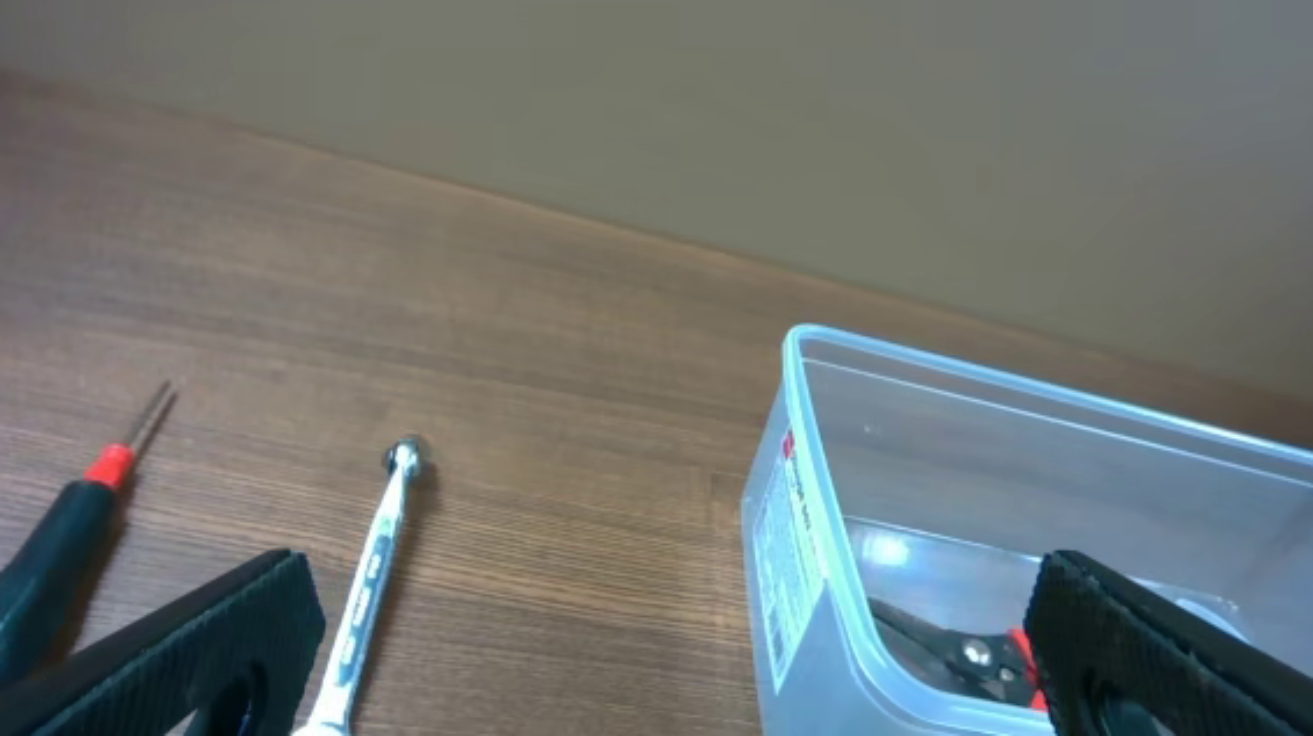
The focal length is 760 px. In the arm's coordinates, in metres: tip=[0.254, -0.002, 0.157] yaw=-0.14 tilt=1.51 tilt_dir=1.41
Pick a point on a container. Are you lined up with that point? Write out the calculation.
Container: pixel (944, 467)
Where the gripper would land if lowered straight down: below the image
Error right in the image ≈ 0.174 m
Error up in the image ≈ 0.221 m
Image right, in the arm's axes = (cos(yaw), sin(yaw)) = (cos(-0.14), sin(-0.14)) = (0.990, -0.140)
Image up, in the arm's axes = (-sin(yaw), cos(yaw)) = (0.140, 0.990)
Move = error right * image right + error up * image up = 0.174 * (0.990, -0.140) + 0.221 * (0.140, 0.990) = (0.203, 0.194) m
New position = tip + move = (0.254, -0.002) + (0.203, 0.194) = (0.457, 0.192) m
Length of the move = sqrt(0.203^2 + 0.194^2) = 0.281 m
Lined up (within 0.02 m)? 0.281 >= 0.02, so no
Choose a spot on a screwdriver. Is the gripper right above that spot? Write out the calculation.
Screwdriver: pixel (5, 632)
Where the gripper would land if lowered straight down: below the image
Error right in the image ≈ -0.154 m
Error up in the image ≈ 0.075 m
Image right, in the arm's axes = (cos(yaw), sin(yaw)) = (cos(-0.14), sin(-0.14)) = (0.990, -0.140)
Image up, in the arm's axes = (-sin(yaw), cos(yaw)) = (0.140, 0.990)
Move = error right * image right + error up * image up = -0.154 * (0.990, -0.140) + 0.075 * (0.140, 0.990) = (-0.142, 0.096) m
New position = tip + move = (0.254, -0.002) + (-0.142, 0.096) = (0.112, 0.094) m
Length of the move = sqrt((-0.142)^2 + 0.096^2) = 0.171 m
Lined up (within 0.02 m)? 0.171 >= 0.02, so no
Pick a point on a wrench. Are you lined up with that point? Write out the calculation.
Wrench: pixel (407, 453)
Where the gripper would land if lowered straight down: below the image
Error right in the image ≈ -0.072 m
Error up in the image ≈ 0.178 m
Image right, in the arm's axes = (cos(yaw), sin(yaw)) = (cos(-0.14), sin(-0.14)) = (0.990, -0.140)
Image up, in the arm's axes = (-sin(yaw), cos(yaw)) = (0.140, 0.990)
Move = error right * image right + error up * image up = -0.072 * (0.990, -0.140) + 0.178 * (0.140, 0.990) = (-0.046, 0.186) m
New position = tip + move = (0.254, -0.002) + (-0.046, 0.186) = (0.208, 0.184) m
Length of the move = sqrt((-0.046)^2 + 0.186^2) = 0.192 m
Lined up (within 0.02 m)? 0.192 >= 0.02, so no
